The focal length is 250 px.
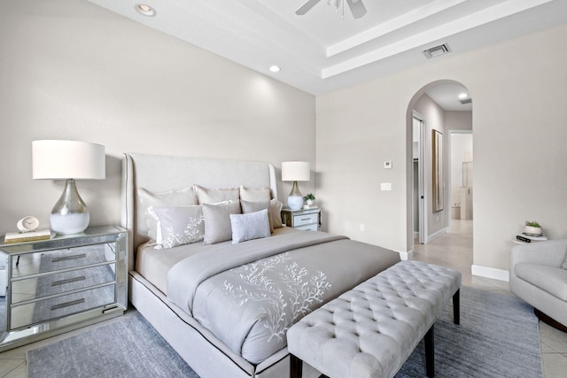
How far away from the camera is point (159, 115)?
9.27 ft

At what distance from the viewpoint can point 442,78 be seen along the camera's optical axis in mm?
3467

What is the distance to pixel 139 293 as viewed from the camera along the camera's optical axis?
2121 mm

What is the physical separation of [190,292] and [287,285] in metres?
0.58

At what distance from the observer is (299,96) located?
14.9 ft

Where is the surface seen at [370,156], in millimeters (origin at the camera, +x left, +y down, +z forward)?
(-1441, -541, 4199)

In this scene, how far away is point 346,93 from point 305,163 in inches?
61.1

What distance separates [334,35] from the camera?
3361 mm

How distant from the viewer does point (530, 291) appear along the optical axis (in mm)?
2131

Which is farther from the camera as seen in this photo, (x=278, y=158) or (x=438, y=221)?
(x=438, y=221)

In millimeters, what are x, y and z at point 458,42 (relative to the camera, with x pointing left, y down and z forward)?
(-2097, -1752, 3047)

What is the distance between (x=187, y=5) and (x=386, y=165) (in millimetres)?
3305

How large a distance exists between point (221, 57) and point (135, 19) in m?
1.04

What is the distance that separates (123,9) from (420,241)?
572 centimetres

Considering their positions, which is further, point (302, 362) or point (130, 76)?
point (130, 76)

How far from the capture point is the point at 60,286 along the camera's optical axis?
1.92 m

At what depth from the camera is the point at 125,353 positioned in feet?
5.67

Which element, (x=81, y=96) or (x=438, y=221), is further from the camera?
(x=438, y=221)

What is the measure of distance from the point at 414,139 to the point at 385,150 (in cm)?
165

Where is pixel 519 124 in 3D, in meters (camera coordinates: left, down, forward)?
(-2.72, -0.75, 2.93)

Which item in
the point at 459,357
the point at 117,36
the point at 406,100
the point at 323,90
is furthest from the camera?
the point at 323,90

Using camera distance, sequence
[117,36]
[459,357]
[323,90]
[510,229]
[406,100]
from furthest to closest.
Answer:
1. [323,90]
2. [406,100]
3. [510,229]
4. [117,36]
5. [459,357]

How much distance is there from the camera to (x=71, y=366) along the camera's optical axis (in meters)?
1.61
